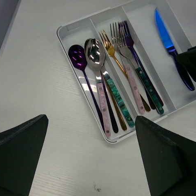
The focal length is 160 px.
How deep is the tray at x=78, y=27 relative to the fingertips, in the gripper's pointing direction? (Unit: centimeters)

27

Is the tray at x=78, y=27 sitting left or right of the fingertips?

left

